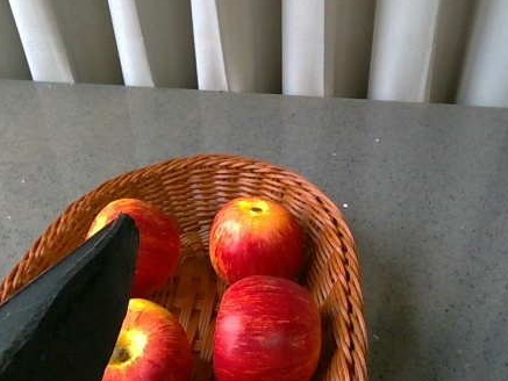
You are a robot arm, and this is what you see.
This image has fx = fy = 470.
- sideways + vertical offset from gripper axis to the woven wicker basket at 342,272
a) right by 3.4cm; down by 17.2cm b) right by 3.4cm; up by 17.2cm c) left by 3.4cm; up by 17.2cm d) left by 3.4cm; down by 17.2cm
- a
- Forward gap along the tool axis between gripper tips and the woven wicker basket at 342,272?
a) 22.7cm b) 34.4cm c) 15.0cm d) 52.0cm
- c
